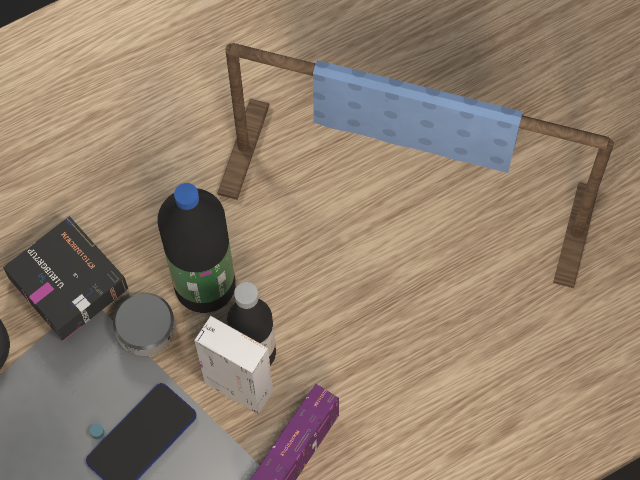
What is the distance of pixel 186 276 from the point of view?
218.9 cm

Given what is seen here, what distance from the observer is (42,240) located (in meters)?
2.31

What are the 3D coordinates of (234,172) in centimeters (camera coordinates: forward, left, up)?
(238.5, 12.5, 9.8)

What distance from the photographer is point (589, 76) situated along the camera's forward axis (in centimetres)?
245.4

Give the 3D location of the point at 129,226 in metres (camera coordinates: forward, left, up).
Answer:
(2.366, 0.276, 0.020)

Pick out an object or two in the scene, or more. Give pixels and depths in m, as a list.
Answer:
- bottle [197, 248]: 2.098 m

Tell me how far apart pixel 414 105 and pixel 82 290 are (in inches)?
21.29

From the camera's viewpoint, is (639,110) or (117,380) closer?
(117,380)

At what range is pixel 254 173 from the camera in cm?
239.7

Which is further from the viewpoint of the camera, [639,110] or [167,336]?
[639,110]

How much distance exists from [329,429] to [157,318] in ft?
0.93

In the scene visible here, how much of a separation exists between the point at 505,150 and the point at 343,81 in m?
0.23

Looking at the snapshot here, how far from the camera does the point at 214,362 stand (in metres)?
2.14

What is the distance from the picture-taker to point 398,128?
2173mm

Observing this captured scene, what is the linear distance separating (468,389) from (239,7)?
0.70 meters

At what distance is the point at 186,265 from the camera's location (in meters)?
2.15

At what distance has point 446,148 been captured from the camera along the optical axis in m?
2.19
